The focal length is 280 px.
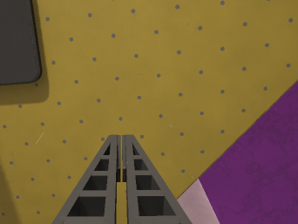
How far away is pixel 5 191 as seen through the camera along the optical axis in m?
0.23

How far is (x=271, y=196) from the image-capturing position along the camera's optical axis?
90.4 centimetres

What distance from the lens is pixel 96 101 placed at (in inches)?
8.41

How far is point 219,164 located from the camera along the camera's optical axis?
2.872 ft

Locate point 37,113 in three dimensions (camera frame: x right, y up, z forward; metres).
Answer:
(-0.089, -0.001, 0.214)

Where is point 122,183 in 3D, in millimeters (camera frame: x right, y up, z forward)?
(-22, -60, 229)

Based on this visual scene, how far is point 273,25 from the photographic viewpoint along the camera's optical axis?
207 mm

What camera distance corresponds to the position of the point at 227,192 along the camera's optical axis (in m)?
0.90

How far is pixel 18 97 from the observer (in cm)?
21.1

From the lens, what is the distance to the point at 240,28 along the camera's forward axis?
20.7 centimetres

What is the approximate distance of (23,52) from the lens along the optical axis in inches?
7.70
